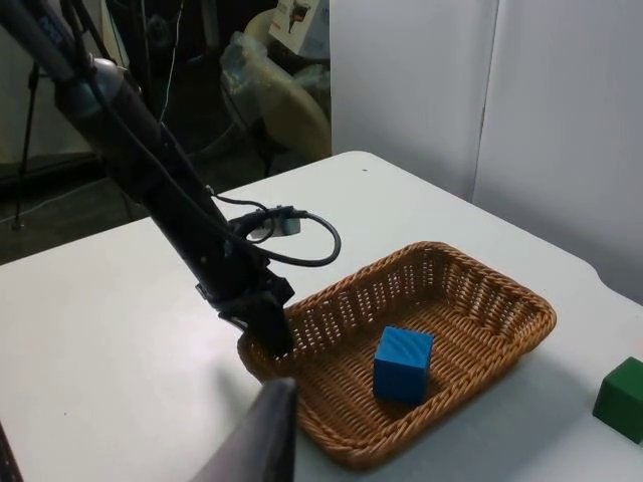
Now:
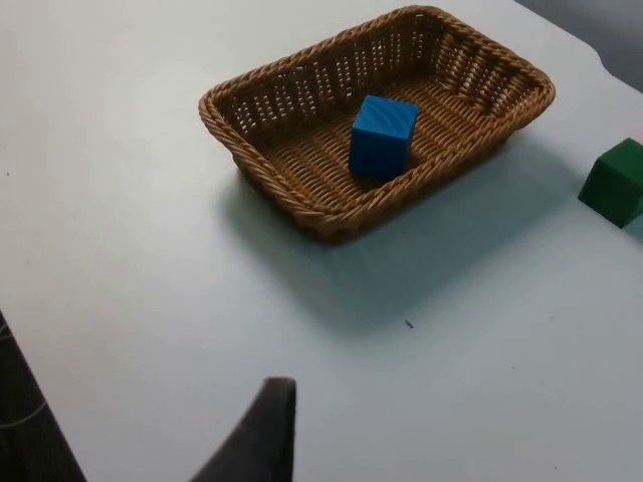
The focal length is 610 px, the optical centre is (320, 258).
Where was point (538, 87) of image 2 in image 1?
[540, 312]
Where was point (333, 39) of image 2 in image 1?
[353, 276]
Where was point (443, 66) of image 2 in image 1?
[453, 291]
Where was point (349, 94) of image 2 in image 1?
[370, 320]
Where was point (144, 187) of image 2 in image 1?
[187, 419]
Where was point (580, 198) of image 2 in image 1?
[594, 414]
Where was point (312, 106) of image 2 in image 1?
[338, 334]
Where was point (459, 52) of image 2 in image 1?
[466, 280]
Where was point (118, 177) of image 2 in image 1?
[164, 410]
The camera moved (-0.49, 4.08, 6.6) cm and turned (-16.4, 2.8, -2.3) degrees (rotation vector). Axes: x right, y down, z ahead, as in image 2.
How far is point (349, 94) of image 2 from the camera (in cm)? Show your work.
In image 1: (370, 320)
Lens distortion: small
Corrected for the turn = (370, 320) rotated by (16.4, -2.8, 2.3) degrees = (341, 145)
Disparity in y = 145 - 94 = 51 px
Pixels from centre = 145 - 258 = -113 px
Depth = (focal length * move down - pixels from centre * move ahead) / disparity = (610 * 4.08 - (-113) * 6.6) / 51 = (2488.8 - (-745.8)) / 51 = 3234.6 / 51 = 63.4 cm
